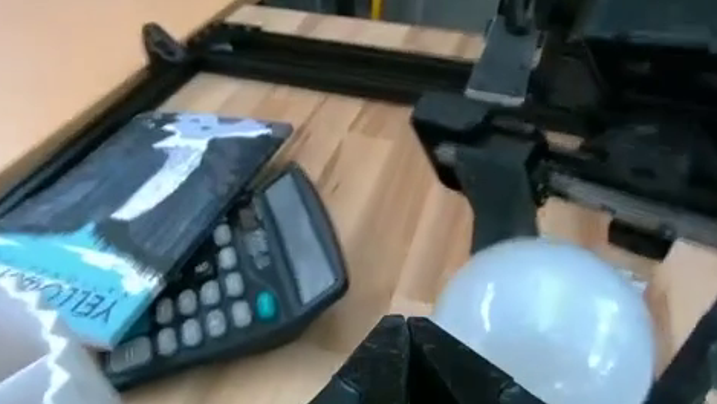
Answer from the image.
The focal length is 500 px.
Question: Which word wrongly describes where the calculator is relative to the bulb, right or left?
Answer: right

Question: Turn this photo 90° to the right: does the bulb end up above or below the calculator?
Answer: below

